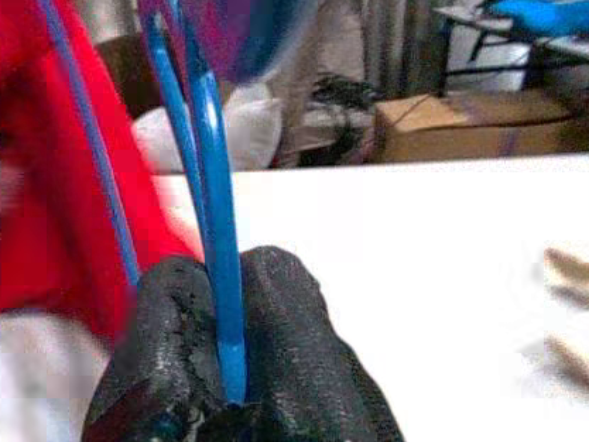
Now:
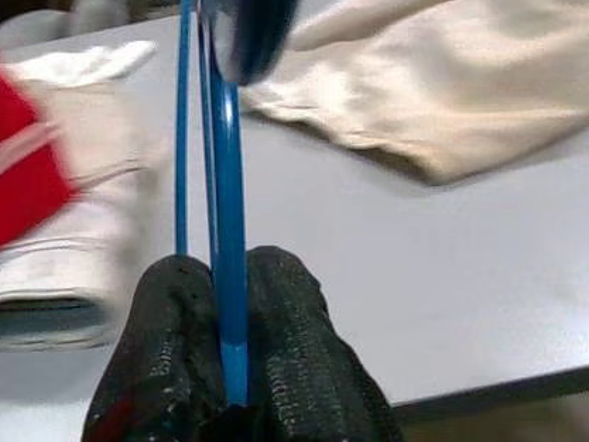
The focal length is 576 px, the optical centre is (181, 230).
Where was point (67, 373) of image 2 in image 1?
out of view
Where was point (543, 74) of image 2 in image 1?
out of view
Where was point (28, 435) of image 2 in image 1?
out of view
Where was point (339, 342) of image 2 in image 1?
on the gripper
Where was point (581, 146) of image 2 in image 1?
out of view
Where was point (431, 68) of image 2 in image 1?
out of view
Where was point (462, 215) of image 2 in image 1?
out of view
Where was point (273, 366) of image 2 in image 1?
on the gripper
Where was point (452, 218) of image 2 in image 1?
out of view
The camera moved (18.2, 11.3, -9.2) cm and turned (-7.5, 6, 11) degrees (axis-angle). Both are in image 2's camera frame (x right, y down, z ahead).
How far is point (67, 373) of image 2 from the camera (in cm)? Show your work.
Match in image 1: out of view, so can't triangulate
Estimated depth: about 25.0 cm
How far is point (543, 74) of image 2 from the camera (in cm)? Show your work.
Match in image 1: out of view, so can't triangulate
Estimated depth: about 35.3 cm
